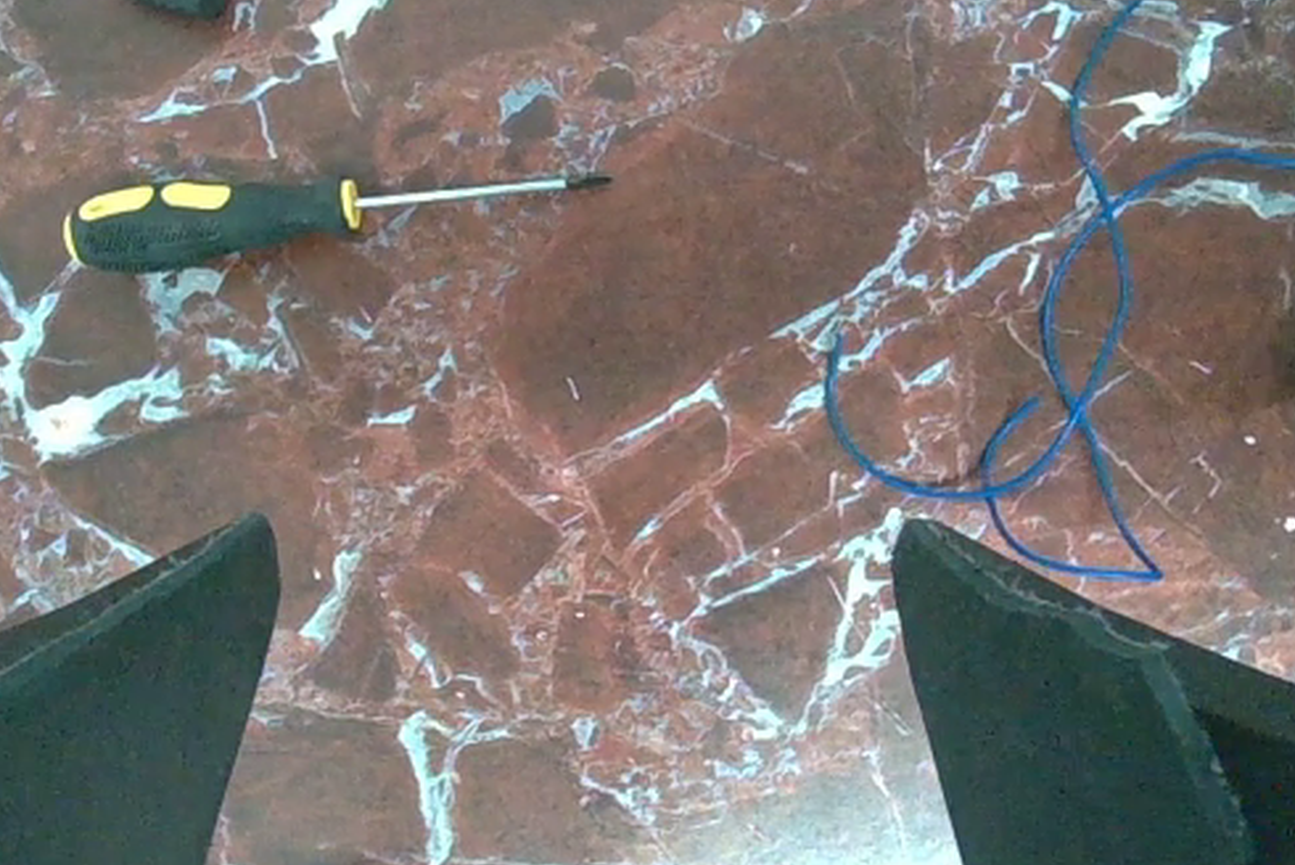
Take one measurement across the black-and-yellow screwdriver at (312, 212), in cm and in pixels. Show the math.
Physical size ≈ 15.6 cm
Opposite edges: (64, 237), (603, 183)
Apparent size = √((603 − 64)² + (237 − 183)²) = 542 px
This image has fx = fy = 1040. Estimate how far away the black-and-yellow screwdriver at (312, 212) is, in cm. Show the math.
Distance = focal length × physical size / apparent size = 1040 × 15.6 / 542 = 29.9 cm
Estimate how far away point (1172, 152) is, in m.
0.290
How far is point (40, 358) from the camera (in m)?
0.318
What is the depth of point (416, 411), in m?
0.305
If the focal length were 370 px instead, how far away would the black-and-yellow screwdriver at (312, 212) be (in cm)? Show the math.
Distance = focal length × physical size / apparent size = 370 × 15.6 / 542 = 10.6 cm
